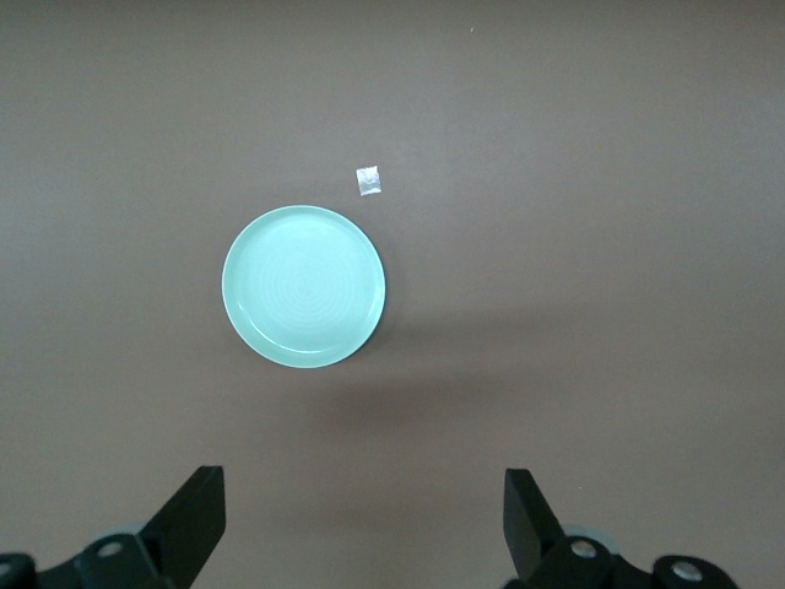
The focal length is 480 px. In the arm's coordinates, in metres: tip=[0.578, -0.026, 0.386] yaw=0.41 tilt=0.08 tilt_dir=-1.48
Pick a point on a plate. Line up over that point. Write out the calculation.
Plate: pixel (303, 273)
Where the gripper would land: (396, 299)
Offset right in the picture ≈ -0.105 m
Offset up in the picture ≈ 0.032 m
Picture right, in the arm's axes = (cos(yaw), sin(yaw)) = (cos(0.41), sin(0.41)) = (0.917, 0.399)
Picture up, in the arm's axes = (-sin(yaw), cos(yaw)) = (-0.399, 0.917)
Move = offset right × picture right + offset up × picture up = -0.105 × (0.917, 0.399) + 0.032 × (-0.399, 0.917) = (-0.109, -0.013) m
Target = tip + move = (0.578, -0.026) + (-0.109, -0.013) = (0.469, -0.039) m
Length of the move = √((-0.109)² + (-0.013)²) = 0.110 m
Lined up before moving (within 0.02 m)? 0.110 ≥ 0.02, so no
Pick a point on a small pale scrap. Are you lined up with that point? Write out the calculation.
Small pale scrap: pixel (369, 183)
Where the gripper would land: (396, 299)
Offset right in the picture ≈ -0.027 m
Offset up in the picture ≈ 0.131 m
Picture right, in the arm's axes = (cos(yaw), sin(yaw)) = (cos(0.41), sin(0.41)) = (0.917, 0.399)
Picture up, in the arm's axes = (-sin(yaw), cos(yaw)) = (-0.399, 0.917)
Move = offset right × picture right + offset up × picture up = -0.027 × (0.917, 0.399) + 0.131 × (-0.399, 0.917) = (-0.077, 0.109) m
Target = tip + move = (0.578, -0.026) + (-0.077, 0.109) = (0.501, 0.083) m
Length of the move = √((-0.077)² + 0.109²) = 0.133 m
Lined up (within 0.02 m)? 0.133 ≥ 0.02, so no
